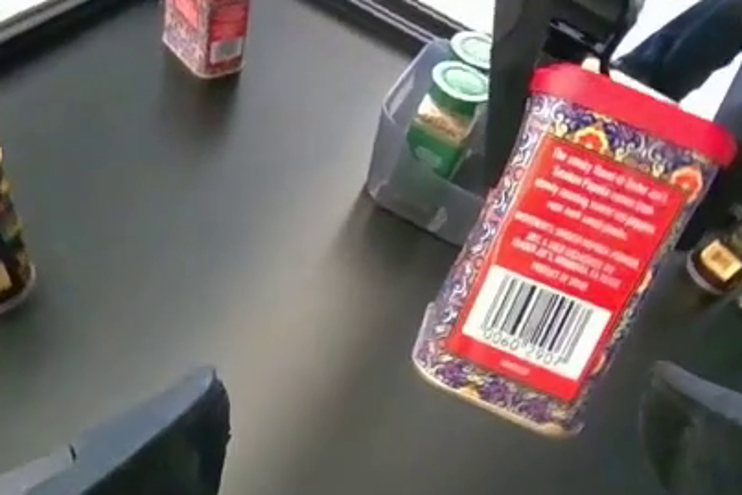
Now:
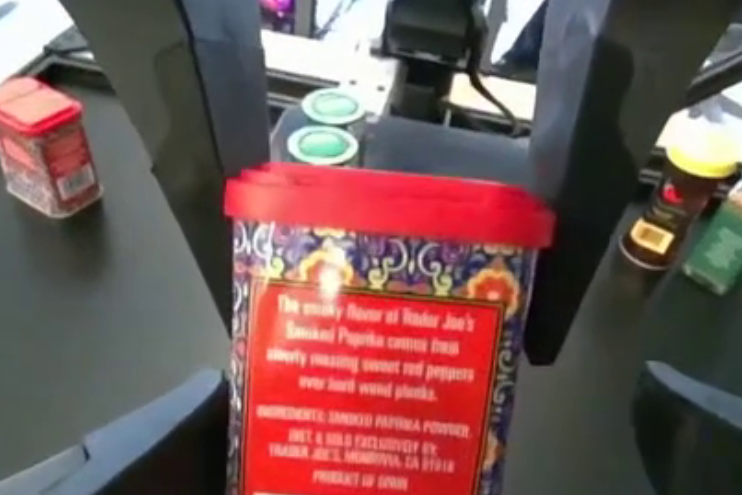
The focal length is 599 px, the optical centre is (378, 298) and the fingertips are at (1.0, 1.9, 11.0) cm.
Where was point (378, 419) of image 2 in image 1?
[585, 241]
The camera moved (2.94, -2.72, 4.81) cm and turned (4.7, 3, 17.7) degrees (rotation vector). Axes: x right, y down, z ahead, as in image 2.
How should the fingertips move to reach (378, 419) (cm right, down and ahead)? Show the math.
In image 1: (585, 241)
Lens distortion: small
Corrected for the turn = (585, 241) rotated by (-4.7, -3, -17.7) degrees = (530, 236)
Parallax in y = 236 - 419 = -183 px
Pixels from centre = 236 - 298 = -62 px
Depth = (focal length * move down - pixels from centre * move ahead) / parallax = (599 * (-2.72) - (-62) * 4.81) / (-183) = (-1629.28 - (-298.22)) / (-183) = -1331.06 / (-183) = 7.3 cm
Right of the camera = (x - centre x) * depth / focal length = (378 - 378) * 7.3 / 599 = 0.0 cm
Down from the camera = (y - centre y) * depth / focal length = (419 - 298) * 7.3 / 599 = 1.5 cm
Offset = (right, down, depth) - fingertips = (0.0, 1.5, 7.3) - (1.0, 1.9, 11.0) = (-1.0, -0.4, -3.7) cm
Between the fingers? maybe
